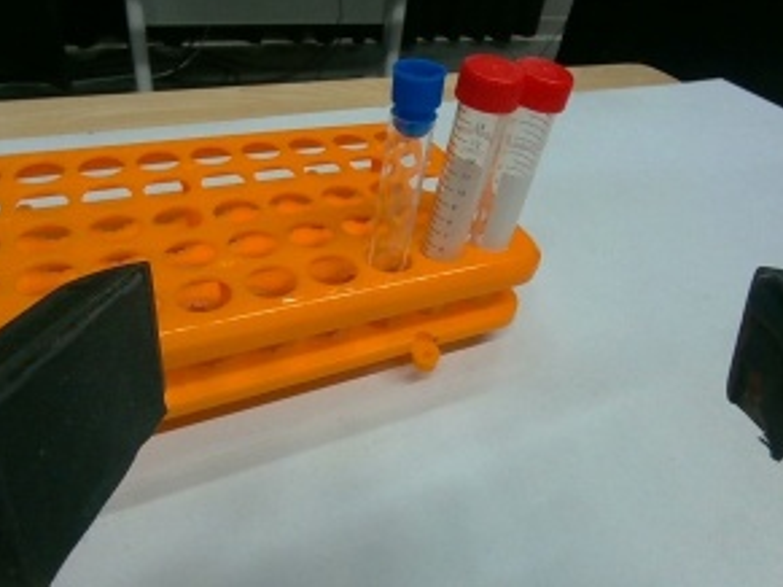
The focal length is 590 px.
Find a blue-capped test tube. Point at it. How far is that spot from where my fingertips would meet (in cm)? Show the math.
Where the fingertips would meet: pixel (439, 303), depth ~ 11.4 cm
Blue-capped test tube: pixel (421, 74), depth ~ 17.4 cm
Forward = object depth - fingertip depth = 17.4 - 11.4 = 6.0 cm
Right of the fingertips ~ 0.0 cm
Down from the fingertips ~ -6.4 cm
Total distance = sqrt(forward**2 + right**2 + down**2) = sqrt(6.0**2 + 0.0**2 + (-6.4)**2) = 8.8 cm
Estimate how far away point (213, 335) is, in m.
0.183
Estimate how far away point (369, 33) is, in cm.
227.5
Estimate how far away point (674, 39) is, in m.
1.237
